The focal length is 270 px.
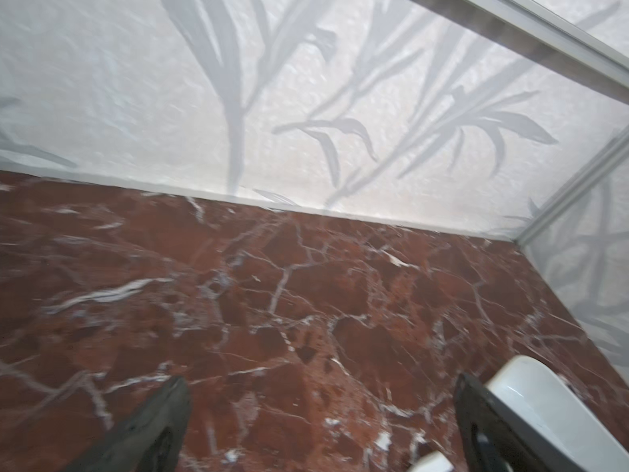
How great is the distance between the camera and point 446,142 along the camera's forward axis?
0.541m

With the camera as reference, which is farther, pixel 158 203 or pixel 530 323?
pixel 530 323

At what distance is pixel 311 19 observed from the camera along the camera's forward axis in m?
0.372

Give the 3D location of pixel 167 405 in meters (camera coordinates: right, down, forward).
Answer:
(-0.045, 0.048, 0.083)

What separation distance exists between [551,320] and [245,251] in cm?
65.0

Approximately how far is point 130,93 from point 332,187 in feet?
1.198

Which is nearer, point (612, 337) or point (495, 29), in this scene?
point (495, 29)

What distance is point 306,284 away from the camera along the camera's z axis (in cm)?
43.6

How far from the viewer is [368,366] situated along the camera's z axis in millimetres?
375

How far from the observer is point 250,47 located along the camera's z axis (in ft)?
1.260

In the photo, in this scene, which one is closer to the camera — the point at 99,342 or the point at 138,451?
the point at 138,451

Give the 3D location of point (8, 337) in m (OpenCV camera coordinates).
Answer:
(-0.313, 0.097, 0.283)

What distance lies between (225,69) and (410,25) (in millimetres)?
280

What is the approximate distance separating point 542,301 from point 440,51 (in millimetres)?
553

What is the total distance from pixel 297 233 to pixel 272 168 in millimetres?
128

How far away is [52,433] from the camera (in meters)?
0.248

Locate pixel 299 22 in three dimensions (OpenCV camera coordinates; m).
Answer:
(-0.020, -0.276, 0.373)

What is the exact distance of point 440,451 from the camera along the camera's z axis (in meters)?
0.331

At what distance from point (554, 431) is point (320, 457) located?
0.354 metres

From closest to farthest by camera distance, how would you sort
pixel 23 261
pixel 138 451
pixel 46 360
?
pixel 138 451 → pixel 46 360 → pixel 23 261

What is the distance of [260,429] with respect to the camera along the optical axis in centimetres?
29.2

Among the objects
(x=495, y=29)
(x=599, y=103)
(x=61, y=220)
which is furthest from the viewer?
(x=599, y=103)

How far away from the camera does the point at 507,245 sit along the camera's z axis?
715 mm
